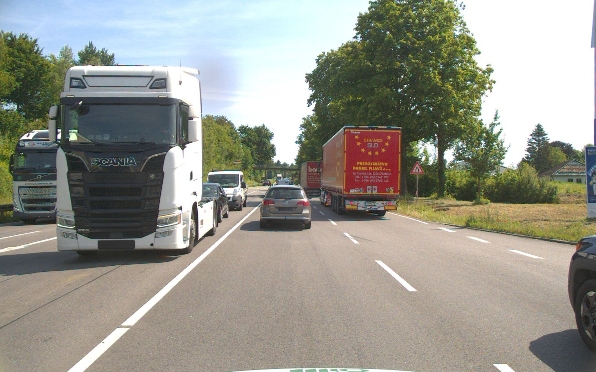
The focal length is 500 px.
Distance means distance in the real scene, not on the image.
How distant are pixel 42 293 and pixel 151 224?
2.85 m

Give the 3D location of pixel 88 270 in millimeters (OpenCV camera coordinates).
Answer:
(-3761, 1465, 8785)

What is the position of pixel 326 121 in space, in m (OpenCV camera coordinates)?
(2.90, -7.36, 62.92)

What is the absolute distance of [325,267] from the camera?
9.29 m

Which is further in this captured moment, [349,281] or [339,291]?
[349,281]

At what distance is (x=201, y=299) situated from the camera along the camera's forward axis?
6676mm

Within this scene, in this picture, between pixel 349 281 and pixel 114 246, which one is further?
pixel 114 246

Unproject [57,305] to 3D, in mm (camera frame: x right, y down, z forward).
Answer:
(-3032, 1451, 6206)

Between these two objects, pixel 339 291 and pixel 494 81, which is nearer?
pixel 339 291

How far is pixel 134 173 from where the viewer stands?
9.50m

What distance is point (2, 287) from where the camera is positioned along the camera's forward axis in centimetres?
752

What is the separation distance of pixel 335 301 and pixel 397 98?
32060mm

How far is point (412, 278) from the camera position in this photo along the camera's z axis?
330 inches

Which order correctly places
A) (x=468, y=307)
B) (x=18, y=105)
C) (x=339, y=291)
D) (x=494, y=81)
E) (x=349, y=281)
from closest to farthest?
(x=468, y=307)
(x=339, y=291)
(x=349, y=281)
(x=494, y=81)
(x=18, y=105)

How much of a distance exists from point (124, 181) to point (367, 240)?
7.04 meters

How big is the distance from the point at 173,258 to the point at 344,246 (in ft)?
14.4

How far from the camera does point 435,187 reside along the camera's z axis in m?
54.4

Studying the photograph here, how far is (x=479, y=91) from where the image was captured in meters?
46.6

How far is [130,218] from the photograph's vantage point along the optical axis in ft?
31.1

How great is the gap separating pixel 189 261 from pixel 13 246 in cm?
670

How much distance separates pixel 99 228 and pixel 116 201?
0.61 metres

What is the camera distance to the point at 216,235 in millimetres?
14644

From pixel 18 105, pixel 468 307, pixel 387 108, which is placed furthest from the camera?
pixel 18 105
